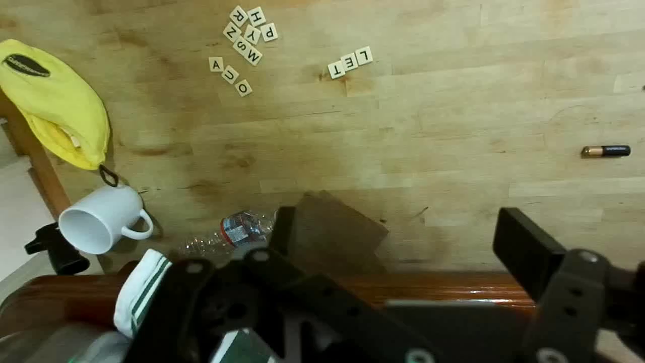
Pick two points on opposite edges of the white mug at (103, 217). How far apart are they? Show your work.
Actual span ≈ 9.3 cm
Opposite edges: (94, 191), (113, 245)
Span in pixels = √((113 - 94)² + (245 - 191)²) = 57 px
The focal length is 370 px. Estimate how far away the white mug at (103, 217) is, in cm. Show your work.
Depth = focal length × actual span / span in pixels = 370 × 9.3 / 57 = 60.4 cm
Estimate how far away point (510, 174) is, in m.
0.514
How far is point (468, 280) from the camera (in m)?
0.507
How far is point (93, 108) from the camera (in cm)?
53.7
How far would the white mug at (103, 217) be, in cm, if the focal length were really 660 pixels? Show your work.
Depth = focal length × actual span / span in pixels = 660 × 9.3 / 57 = 107.7 cm
